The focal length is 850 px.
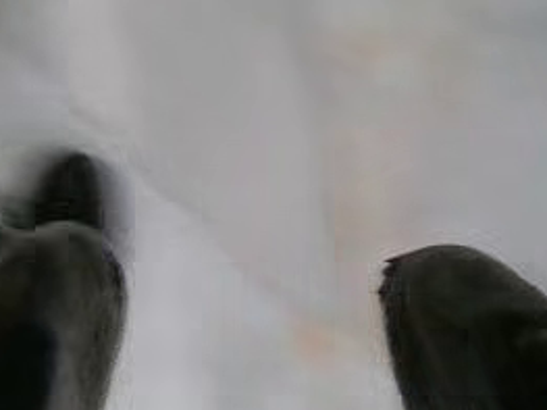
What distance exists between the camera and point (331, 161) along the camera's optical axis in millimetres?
662

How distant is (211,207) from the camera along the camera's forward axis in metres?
0.649

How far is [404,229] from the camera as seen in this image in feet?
2.214

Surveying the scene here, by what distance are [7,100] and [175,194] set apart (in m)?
0.145

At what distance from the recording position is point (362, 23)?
66.0 cm

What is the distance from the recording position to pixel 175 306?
649 millimetres

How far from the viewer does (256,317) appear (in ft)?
2.166

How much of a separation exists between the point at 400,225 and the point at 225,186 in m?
0.142

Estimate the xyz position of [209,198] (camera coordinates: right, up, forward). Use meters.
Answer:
(-0.052, 0.005, 0.648)

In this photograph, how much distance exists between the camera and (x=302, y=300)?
0.665 m

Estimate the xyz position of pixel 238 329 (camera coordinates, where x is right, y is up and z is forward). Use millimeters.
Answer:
(-30, -98, 658)

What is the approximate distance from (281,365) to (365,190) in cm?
15.2

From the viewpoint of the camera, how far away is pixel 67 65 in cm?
62.5

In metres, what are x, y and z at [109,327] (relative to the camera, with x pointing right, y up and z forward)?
(-0.019, -0.014, 0.094)

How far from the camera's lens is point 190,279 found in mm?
650
